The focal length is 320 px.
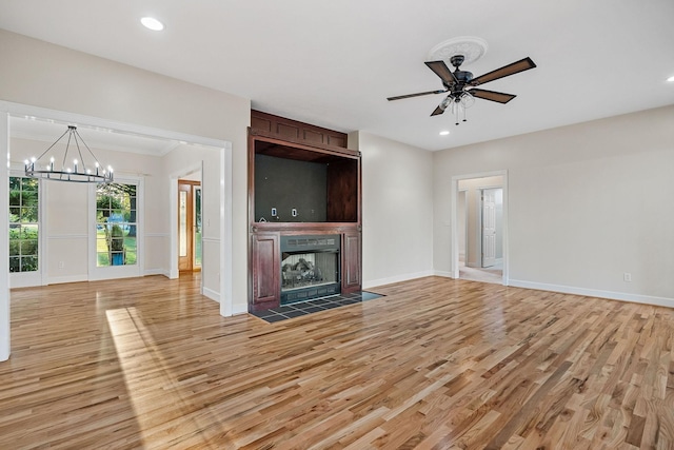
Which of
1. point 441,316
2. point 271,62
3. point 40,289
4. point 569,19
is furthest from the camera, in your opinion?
point 40,289

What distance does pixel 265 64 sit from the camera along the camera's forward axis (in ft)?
11.1

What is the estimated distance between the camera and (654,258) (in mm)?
4664

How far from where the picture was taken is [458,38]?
9.35 feet

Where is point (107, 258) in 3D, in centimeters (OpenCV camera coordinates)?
(-486, 71, 685)

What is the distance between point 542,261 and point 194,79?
20.0ft

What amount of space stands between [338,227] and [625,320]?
392 centimetres

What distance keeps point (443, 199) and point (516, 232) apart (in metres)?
1.67

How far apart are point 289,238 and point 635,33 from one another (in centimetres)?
427

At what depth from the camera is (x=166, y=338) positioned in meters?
3.32

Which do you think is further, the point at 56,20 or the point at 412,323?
the point at 412,323

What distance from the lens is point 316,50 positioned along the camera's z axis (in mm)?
3094

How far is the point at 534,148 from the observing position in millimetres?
5793

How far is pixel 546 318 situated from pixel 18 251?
8.71 m

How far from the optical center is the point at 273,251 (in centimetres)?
457

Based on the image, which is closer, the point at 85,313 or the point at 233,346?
the point at 233,346

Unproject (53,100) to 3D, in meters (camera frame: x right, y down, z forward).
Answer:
(-2.61, -1.14, 2.97)

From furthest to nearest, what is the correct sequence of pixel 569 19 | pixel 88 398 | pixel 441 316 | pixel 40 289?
pixel 40 289
pixel 441 316
pixel 569 19
pixel 88 398

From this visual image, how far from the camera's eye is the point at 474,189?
345 inches

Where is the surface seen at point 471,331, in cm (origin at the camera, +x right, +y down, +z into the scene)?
(146, 116, 352)

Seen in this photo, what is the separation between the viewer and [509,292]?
550cm

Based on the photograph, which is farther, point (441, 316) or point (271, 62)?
point (441, 316)

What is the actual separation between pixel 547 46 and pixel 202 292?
5544mm
